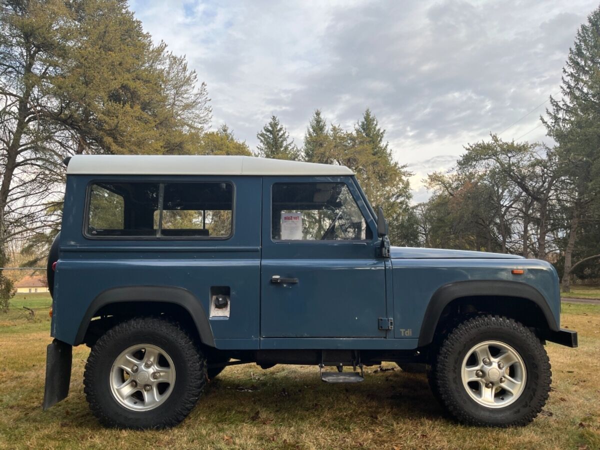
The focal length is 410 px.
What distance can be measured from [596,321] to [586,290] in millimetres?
22250

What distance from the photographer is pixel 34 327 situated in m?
10.8

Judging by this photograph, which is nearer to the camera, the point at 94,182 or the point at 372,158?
the point at 94,182

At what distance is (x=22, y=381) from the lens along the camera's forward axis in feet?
16.0

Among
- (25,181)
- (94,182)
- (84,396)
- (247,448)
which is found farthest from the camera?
(25,181)

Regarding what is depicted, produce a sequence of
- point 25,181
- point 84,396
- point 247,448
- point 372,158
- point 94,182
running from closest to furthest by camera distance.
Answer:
point 247,448, point 94,182, point 84,396, point 25,181, point 372,158

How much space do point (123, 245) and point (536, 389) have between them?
12.0ft

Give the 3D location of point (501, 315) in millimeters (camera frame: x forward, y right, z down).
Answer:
(3709, 1813, 818)

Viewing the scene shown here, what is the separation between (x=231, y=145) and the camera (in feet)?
80.1

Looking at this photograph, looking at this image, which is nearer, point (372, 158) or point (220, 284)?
point (220, 284)

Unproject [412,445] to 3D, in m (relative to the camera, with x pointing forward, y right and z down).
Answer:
(3.06, 0.84, 1.64)

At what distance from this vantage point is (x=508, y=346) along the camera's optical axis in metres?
3.46

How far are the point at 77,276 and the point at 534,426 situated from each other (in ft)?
13.1

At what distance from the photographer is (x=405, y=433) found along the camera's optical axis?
10.7 feet

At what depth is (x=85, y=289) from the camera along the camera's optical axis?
3404 millimetres

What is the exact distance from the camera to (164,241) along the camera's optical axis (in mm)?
3547

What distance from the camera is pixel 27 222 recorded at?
48.5 feet

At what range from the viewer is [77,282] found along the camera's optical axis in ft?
11.2

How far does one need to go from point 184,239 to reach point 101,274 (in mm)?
725

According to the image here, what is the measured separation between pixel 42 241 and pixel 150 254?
13.5 meters

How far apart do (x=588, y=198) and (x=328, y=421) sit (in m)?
23.7

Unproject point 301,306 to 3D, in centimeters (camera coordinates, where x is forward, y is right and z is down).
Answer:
(342, 1, 67)

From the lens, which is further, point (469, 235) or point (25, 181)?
point (469, 235)
